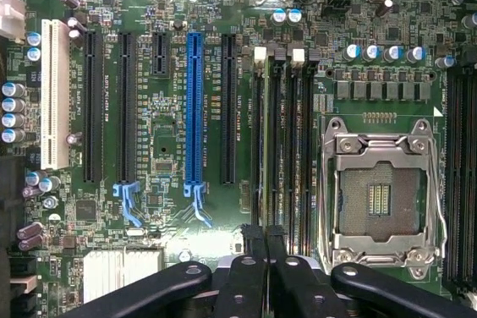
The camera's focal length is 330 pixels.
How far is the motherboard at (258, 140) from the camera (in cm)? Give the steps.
Real size ≈ 28.4 cm
Edge pixels: (8, 143), (462, 138)
Size in the image = sqrt((462 - 8)^2 + (143 - 138)^2) = 454 px
Distance = focal length * real size / size in the image = 330 * 28.4 / 454 = 20.6 cm
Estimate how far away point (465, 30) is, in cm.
21.4
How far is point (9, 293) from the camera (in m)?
0.182
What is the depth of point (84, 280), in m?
0.195
